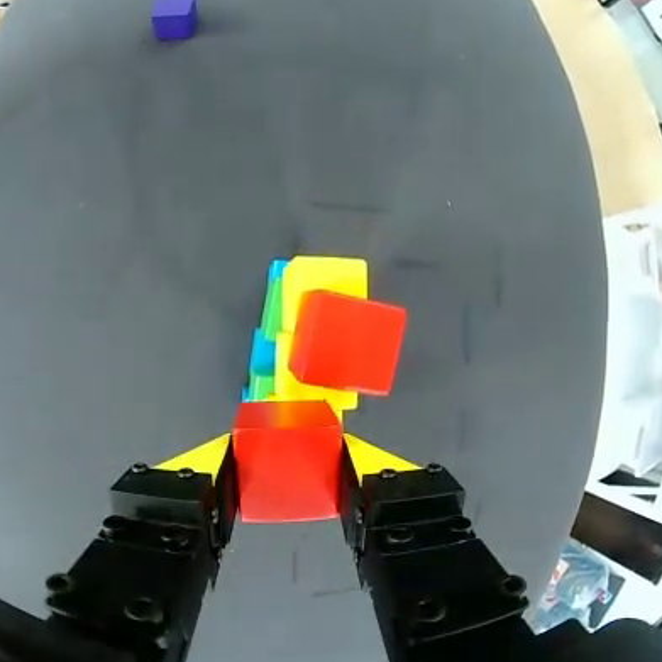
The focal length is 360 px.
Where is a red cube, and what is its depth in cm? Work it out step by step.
Position in the image: (347, 337)
Edges: (337, 388), (356, 298)
Size in pixels = √((356 − 337)² + (388 − 298)²) = 92 px
Physical size ≈ 2.8 cm
Depth = focal length × physical size ÷ size in pixels = 360 × 2.8 ÷ 92 = 11.0 cm
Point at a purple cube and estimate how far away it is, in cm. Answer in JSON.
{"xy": [171, 29], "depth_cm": 20.0}
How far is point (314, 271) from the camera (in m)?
0.137
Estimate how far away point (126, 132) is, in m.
0.207
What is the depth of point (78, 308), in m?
0.202
